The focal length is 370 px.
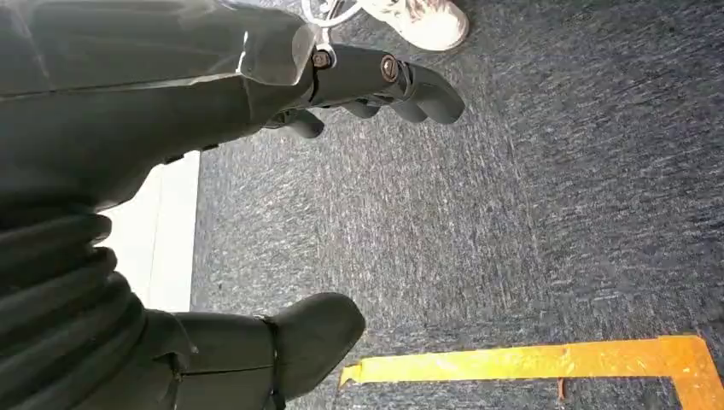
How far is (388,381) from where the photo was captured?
26.60 inches

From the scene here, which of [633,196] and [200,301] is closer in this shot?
[633,196]

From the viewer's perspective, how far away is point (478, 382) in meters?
0.574

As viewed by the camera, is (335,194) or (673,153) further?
(335,194)

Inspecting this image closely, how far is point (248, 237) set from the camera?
3.370 feet

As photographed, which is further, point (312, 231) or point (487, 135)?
point (312, 231)

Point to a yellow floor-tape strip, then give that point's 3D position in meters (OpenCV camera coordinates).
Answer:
(529, 363), at (0.237, 0.230, 0.533)

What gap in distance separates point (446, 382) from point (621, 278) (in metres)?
0.310

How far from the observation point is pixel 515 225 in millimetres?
585

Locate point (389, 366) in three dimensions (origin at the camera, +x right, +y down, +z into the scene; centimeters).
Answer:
(4.0, 29.7, 67.8)

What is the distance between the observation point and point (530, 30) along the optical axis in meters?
0.634

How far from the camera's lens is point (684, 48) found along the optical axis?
1.613 ft

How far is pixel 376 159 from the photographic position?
0.795 meters

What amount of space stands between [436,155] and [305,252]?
390mm

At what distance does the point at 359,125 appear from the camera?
2.772 ft

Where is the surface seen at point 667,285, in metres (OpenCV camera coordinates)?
(0.374, 0.099, 0.453)

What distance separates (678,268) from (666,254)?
20 millimetres

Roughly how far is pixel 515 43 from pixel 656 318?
482 mm
